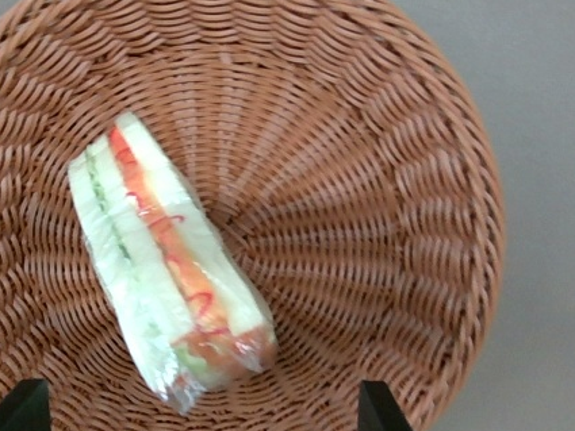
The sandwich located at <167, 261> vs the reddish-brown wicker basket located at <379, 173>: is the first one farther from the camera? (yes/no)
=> no
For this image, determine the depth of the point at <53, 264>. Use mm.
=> Its depth is about 288 mm.
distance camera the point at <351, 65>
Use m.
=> Its depth is about 0.267 m.
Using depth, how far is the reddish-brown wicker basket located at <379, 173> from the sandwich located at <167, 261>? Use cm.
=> Just about 14.0 cm.
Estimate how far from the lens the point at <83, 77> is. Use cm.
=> 27.3 cm.
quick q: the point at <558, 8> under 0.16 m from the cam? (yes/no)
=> no
